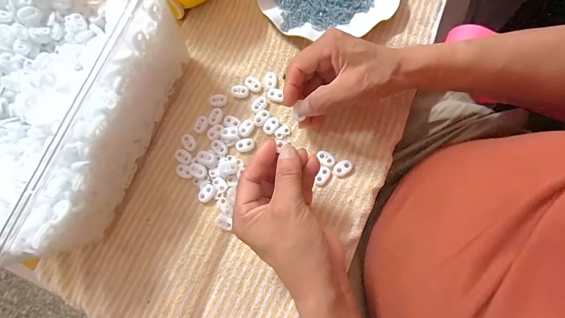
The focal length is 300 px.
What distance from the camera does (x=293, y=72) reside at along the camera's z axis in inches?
11.54

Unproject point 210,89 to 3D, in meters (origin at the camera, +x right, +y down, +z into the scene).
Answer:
(-0.092, -0.089, 0.382)

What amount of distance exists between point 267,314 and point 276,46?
0.316 meters

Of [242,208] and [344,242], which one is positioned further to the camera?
[344,242]

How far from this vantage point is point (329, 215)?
1.075 feet

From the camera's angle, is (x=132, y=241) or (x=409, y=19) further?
(x=409, y=19)

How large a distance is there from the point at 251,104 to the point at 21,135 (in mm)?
245

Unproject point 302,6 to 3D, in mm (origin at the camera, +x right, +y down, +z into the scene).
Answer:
(25, -196, 384)

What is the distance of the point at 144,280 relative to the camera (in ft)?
1.090

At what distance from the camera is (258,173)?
26.7 centimetres

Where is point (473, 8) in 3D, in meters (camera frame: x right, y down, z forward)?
(0.606, -0.478, 0.943)

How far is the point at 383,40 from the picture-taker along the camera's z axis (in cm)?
38.0

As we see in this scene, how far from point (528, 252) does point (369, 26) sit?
293 mm

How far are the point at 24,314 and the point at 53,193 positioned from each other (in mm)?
886

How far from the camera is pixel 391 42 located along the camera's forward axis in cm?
38.0

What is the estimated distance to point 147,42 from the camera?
0.293 meters

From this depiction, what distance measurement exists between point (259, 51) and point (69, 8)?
8.86 inches

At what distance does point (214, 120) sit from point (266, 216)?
0.559 ft

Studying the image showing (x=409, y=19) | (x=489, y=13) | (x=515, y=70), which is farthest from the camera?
(x=489, y=13)

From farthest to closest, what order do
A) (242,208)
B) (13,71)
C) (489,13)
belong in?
(489,13), (13,71), (242,208)

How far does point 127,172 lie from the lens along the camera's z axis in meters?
0.336

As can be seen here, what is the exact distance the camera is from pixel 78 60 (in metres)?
0.334

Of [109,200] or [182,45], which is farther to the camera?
[182,45]
